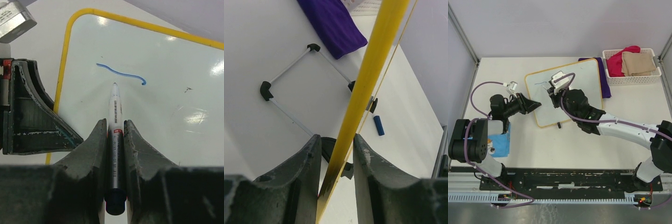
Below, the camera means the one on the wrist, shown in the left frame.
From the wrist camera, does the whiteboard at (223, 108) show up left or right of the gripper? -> Right.
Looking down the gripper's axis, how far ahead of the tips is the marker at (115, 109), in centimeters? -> About 2cm.
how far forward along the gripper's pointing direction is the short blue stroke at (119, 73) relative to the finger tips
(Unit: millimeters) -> About 85mm.
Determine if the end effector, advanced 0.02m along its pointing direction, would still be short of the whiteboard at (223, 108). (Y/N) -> Y.
